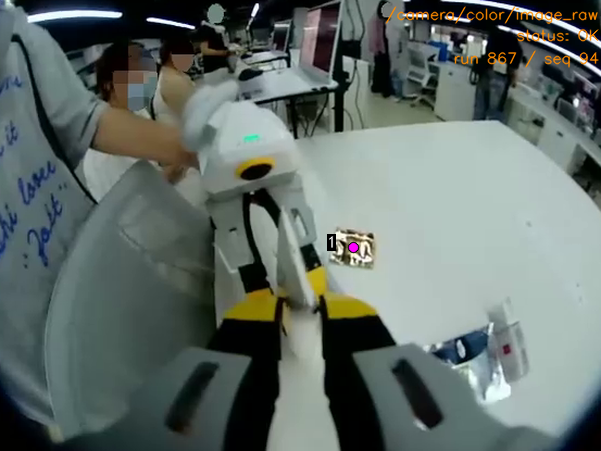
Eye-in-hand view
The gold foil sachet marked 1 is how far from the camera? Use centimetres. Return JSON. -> {"result_cm": 32.0}
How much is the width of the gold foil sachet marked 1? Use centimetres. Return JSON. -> {"result_cm": 6.2}
